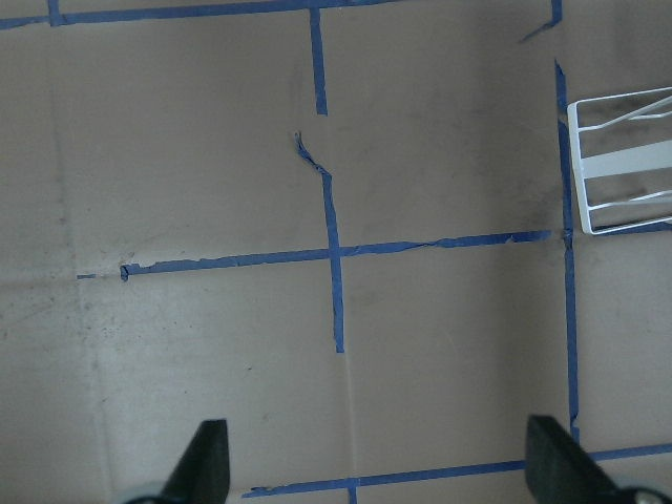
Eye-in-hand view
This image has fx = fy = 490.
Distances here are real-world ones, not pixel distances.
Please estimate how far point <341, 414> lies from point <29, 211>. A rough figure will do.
36 cm

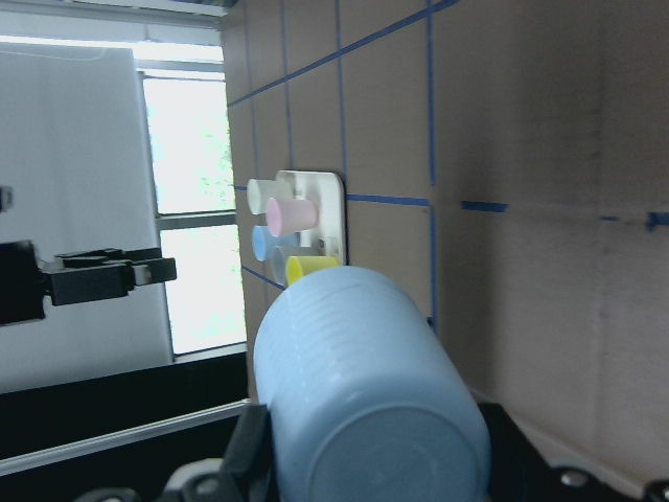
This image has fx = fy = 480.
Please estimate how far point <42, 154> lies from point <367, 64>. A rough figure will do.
180 cm

